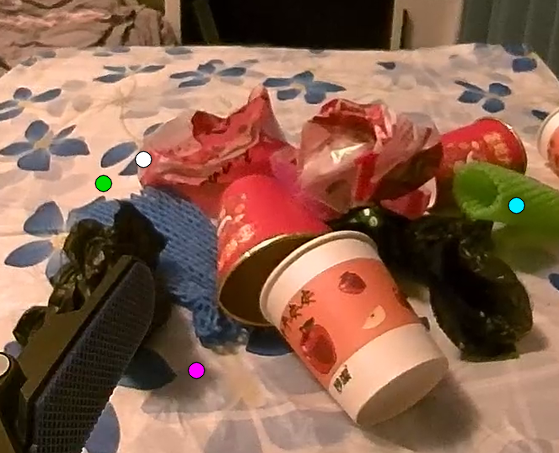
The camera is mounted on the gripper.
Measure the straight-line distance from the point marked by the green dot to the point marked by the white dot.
Approx. 0.048 m.
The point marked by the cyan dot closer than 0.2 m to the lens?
No.
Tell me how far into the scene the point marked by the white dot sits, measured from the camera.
Approx. 0.412 m.
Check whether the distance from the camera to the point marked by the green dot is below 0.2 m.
No.
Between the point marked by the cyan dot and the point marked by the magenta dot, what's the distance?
Approx. 0.224 m.
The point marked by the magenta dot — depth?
Approx. 0.274 m.
